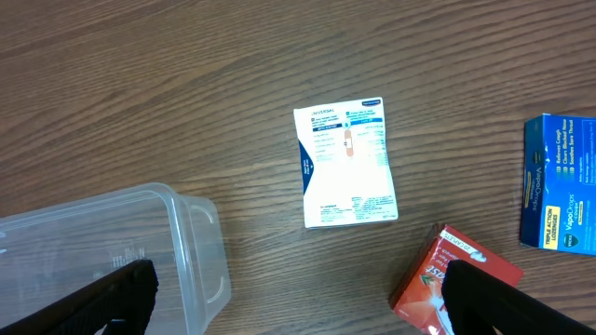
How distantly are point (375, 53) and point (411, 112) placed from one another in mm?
71

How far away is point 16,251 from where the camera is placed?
351 mm

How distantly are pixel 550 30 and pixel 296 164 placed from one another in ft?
0.905

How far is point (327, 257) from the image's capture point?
296mm

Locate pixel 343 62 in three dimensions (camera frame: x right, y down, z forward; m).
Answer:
(0.050, -0.108, 0.315)

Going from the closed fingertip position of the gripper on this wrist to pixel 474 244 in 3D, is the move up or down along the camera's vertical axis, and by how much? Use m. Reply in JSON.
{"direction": "down", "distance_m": 0.029}

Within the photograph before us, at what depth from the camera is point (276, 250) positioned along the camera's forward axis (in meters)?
0.304

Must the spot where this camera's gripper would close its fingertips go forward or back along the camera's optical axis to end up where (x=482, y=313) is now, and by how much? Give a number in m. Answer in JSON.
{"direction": "back", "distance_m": 0.019}

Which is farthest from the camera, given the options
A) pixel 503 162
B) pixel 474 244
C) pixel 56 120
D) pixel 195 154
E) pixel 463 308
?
pixel 56 120

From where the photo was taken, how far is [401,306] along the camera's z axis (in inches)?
9.78

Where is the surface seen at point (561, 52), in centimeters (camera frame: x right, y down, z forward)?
(25.1, -10.7, 28.3)

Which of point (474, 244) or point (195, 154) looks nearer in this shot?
point (474, 244)

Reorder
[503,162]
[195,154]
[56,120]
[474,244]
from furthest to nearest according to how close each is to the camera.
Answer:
1. [56,120]
2. [195,154]
3. [503,162]
4. [474,244]

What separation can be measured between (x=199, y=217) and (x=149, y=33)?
0.233 meters

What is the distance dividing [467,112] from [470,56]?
57 mm

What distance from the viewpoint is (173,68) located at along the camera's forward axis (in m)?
0.345

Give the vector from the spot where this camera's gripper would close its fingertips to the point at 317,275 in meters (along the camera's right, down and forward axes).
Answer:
(0.021, 0.073, 0.201)

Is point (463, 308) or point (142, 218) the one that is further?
point (142, 218)

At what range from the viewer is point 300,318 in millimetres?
294

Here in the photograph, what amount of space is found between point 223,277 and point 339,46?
0.265m

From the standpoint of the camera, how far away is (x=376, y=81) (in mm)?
307

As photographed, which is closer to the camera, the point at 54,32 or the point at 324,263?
the point at 324,263

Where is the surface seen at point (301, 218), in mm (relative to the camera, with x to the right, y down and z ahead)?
(6, 52, 304)

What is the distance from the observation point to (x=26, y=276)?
34.6cm

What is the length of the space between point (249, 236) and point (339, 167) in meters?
0.120

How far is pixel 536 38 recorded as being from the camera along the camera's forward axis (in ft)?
0.943

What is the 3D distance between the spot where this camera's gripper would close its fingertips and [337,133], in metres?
0.189
